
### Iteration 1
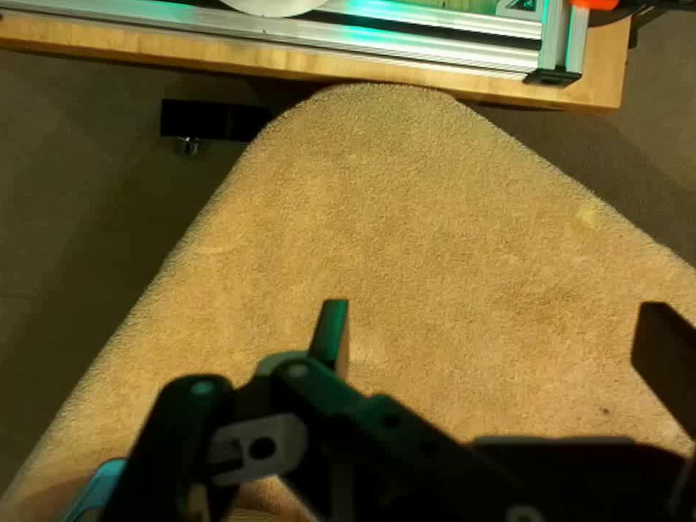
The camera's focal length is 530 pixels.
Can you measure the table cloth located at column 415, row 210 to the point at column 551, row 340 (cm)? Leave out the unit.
15.8

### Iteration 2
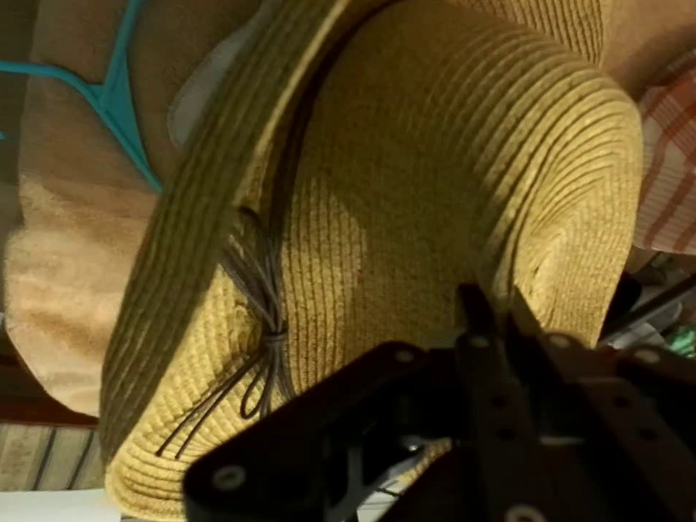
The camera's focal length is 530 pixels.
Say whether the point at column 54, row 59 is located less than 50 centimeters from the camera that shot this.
yes

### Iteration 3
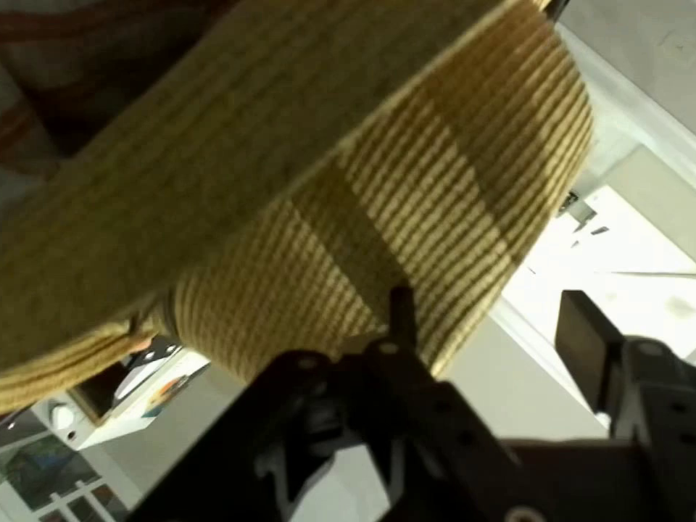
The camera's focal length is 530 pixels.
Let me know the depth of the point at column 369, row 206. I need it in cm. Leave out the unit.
16.8
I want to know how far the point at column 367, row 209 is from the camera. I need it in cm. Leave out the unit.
16.8

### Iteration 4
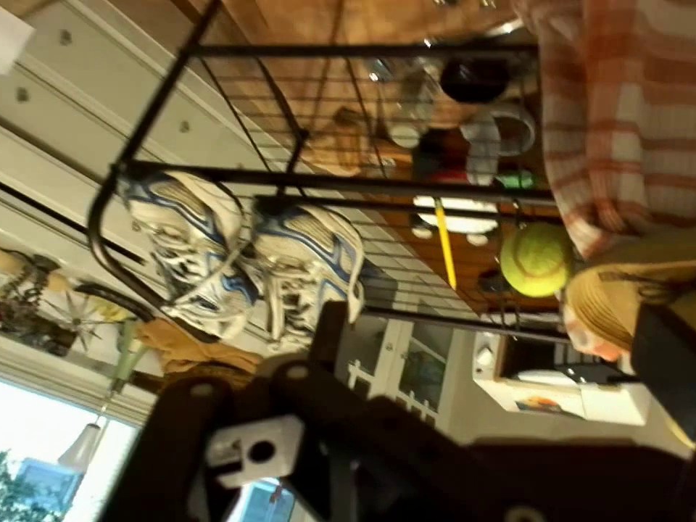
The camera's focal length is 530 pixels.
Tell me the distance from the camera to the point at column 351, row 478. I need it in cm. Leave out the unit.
9.7
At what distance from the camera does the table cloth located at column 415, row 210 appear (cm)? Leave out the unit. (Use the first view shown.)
42.9
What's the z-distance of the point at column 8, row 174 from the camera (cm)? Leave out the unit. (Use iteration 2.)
117.6
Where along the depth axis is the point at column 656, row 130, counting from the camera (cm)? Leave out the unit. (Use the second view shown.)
40.9
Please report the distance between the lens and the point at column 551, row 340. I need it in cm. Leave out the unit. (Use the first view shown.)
43.4
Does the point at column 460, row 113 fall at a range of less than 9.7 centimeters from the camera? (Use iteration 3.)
no
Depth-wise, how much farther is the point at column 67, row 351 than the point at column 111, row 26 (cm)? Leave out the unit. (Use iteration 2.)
17.4
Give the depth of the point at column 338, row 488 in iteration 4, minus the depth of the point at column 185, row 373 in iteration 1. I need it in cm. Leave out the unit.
-33.8
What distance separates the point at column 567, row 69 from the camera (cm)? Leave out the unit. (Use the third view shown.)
15.6
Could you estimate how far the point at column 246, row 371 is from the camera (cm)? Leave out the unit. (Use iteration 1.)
43.6
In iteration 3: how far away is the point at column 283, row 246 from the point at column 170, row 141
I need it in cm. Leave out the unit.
5.2
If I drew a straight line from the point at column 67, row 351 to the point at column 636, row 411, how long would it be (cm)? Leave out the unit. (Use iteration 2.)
53.2
